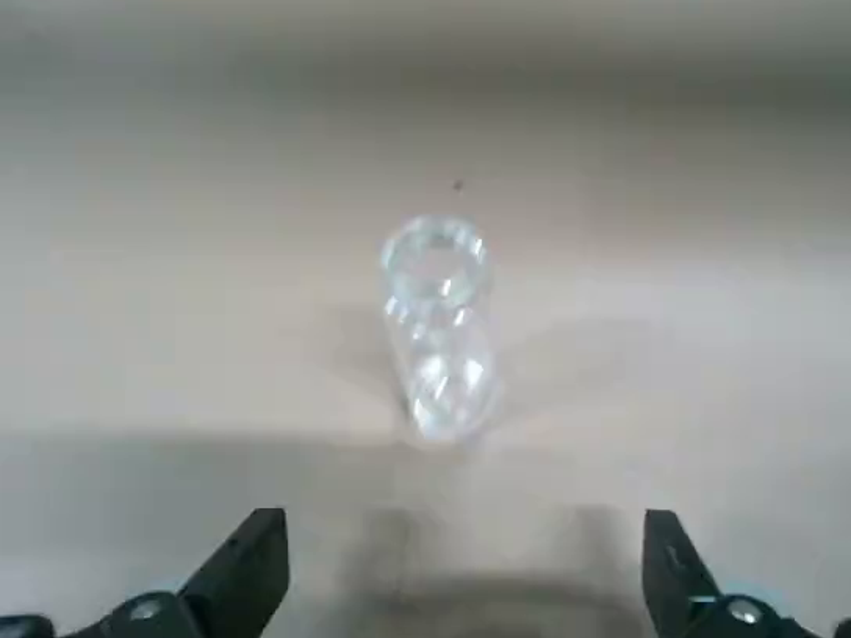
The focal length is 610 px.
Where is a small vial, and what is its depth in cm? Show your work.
Pixel: (435, 266)
Opposite edges: (431, 215), (446, 442)
Apparent size = sqrt((446 - 431)^2 + (442 - 215)^2) = 227 px
Physical size: about 7.4 cm
Depth = focal length * physical size / apparent size = 610 * 7.4 / 227 = 19.9 cm
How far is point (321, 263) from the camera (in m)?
0.22
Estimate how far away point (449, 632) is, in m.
0.16
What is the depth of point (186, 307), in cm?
21.3
